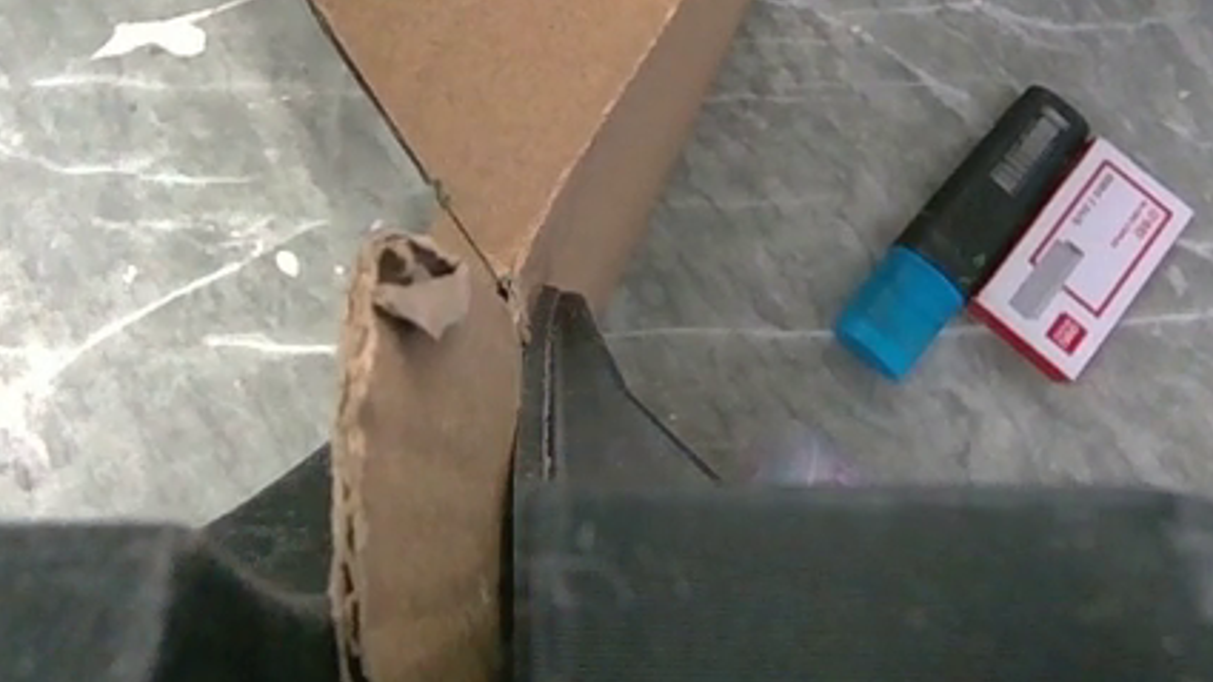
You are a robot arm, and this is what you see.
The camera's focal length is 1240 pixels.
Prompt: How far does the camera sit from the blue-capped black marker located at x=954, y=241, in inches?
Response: about 14.7 in

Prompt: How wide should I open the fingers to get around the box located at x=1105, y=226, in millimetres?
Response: about 37 mm

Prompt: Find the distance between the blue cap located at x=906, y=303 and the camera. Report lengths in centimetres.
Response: about 36.9 cm

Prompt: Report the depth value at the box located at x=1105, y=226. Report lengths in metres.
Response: about 0.378 m

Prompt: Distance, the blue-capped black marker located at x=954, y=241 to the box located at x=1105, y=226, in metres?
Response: about 0.048 m

